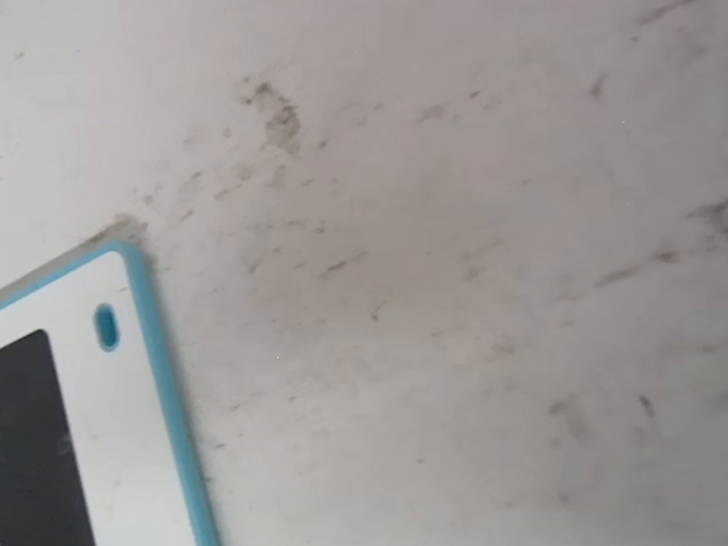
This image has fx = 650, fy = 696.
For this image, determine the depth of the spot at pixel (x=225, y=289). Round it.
I'd estimate 14 cm.
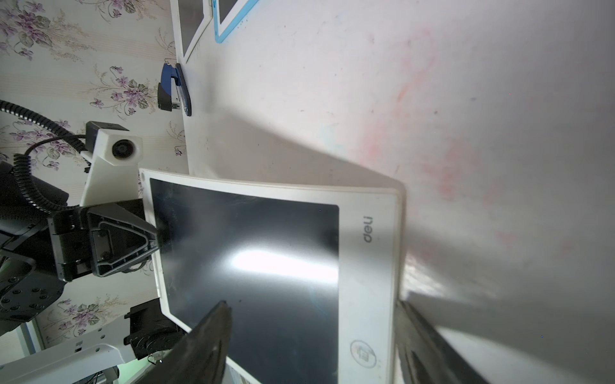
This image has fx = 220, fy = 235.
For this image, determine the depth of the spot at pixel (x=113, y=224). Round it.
I'd estimate 21 cm.
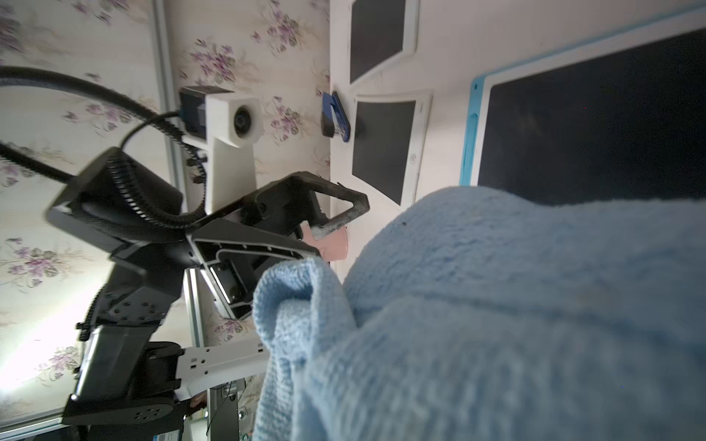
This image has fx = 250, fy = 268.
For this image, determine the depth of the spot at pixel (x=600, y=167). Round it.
I'd estimate 16 cm.
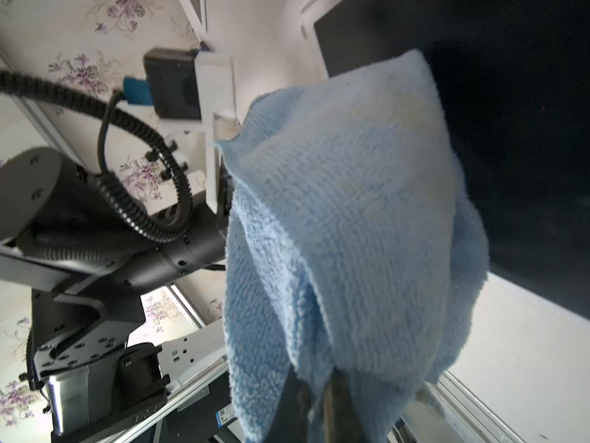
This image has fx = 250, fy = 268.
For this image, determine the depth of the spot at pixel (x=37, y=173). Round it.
I'd estimate 15 cm.
